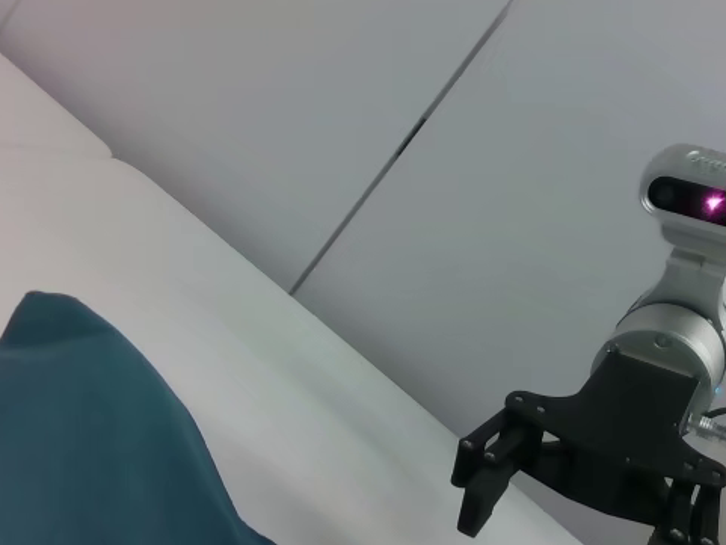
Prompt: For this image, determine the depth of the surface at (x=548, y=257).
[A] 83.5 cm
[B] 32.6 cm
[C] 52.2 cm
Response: [A]

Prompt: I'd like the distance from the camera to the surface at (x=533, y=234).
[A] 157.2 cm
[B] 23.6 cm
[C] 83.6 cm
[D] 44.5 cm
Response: [C]

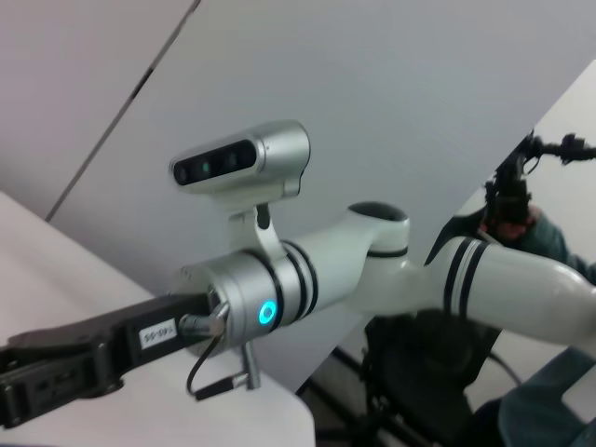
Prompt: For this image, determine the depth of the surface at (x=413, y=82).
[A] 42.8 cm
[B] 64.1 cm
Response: [B]

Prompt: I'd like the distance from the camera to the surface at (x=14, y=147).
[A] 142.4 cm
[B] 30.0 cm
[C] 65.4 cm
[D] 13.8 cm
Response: [C]

